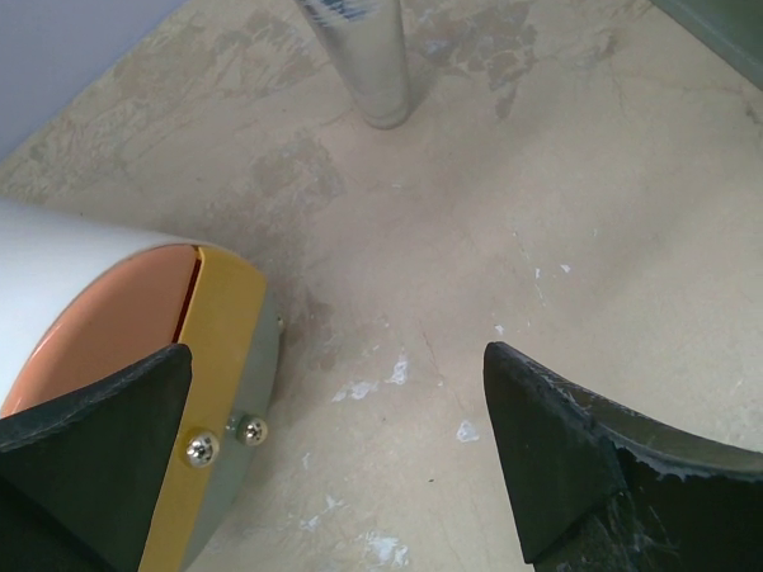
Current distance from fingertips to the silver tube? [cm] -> approximately 25.3 centimetres
